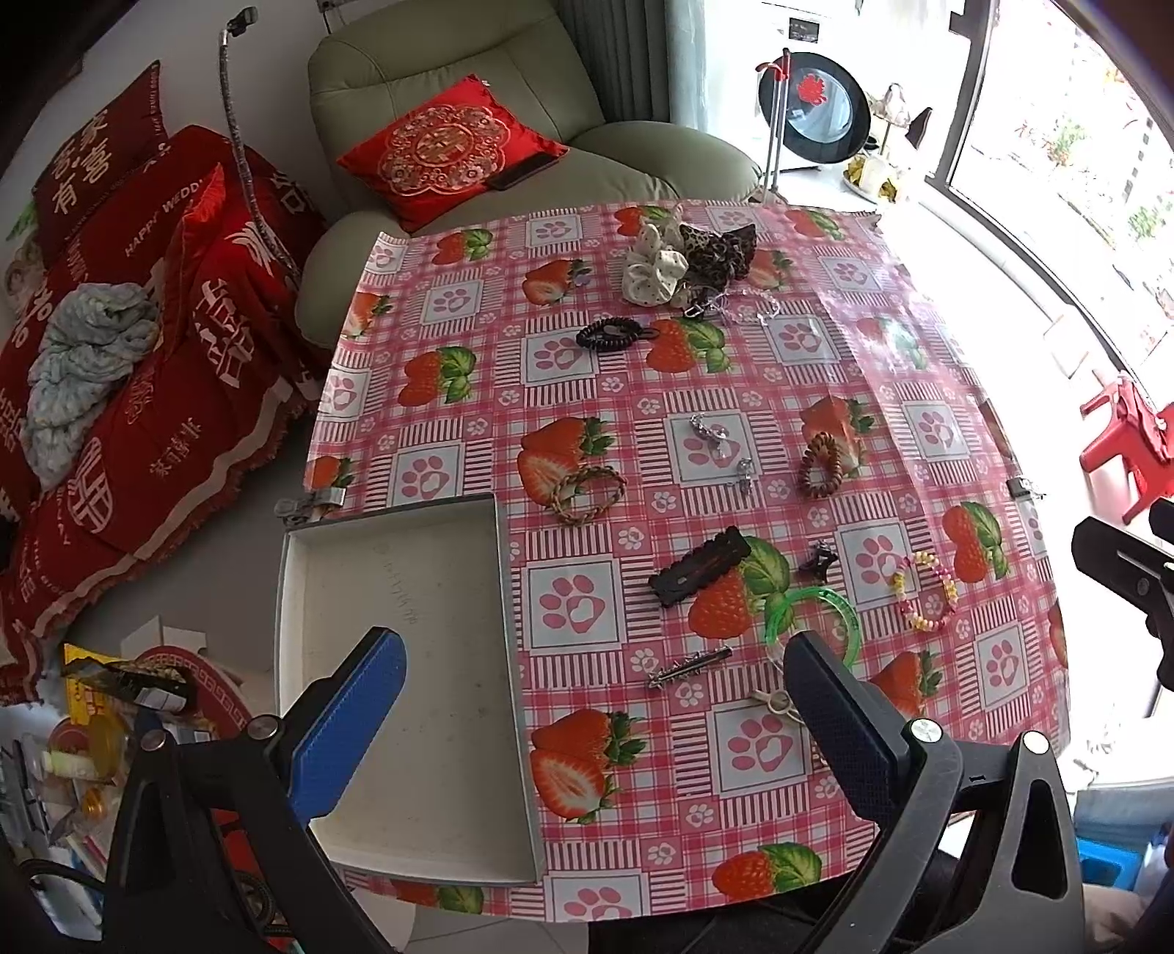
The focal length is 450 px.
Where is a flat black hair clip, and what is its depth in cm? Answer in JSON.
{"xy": [701, 567], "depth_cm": 33.4}
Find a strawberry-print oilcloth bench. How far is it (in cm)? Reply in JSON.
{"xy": [808, 353], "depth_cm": 41.5}
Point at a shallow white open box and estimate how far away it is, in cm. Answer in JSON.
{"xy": [412, 588], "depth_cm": 34.5}
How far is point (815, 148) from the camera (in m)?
1.185
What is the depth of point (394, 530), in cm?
36.1
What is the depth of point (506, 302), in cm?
48.4
